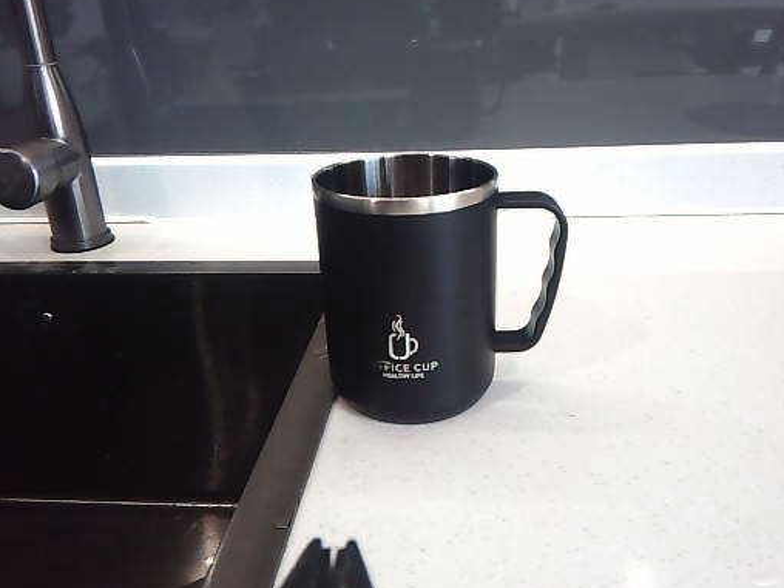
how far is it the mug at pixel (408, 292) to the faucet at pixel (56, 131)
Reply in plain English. The mug at pixel (408, 292) and the faucet at pixel (56, 131) are 37.9 cm apart.
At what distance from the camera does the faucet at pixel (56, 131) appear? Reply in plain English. Along the camera's viewing axis, the faucet at pixel (56, 131) is 53.7 cm out.
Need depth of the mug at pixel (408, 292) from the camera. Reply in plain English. In camera coordinates, the mug at pixel (408, 292) has a depth of 29.6 cm.
